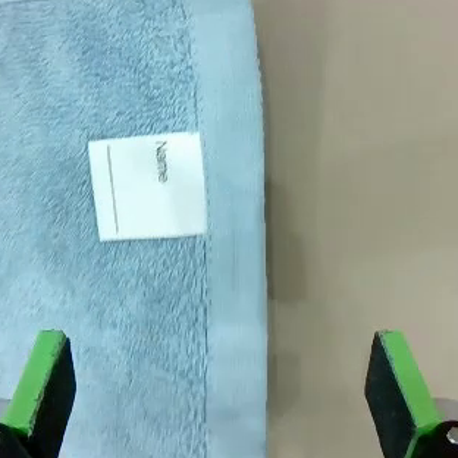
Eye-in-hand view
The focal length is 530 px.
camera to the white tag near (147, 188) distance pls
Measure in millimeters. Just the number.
167
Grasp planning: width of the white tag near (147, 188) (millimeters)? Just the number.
35
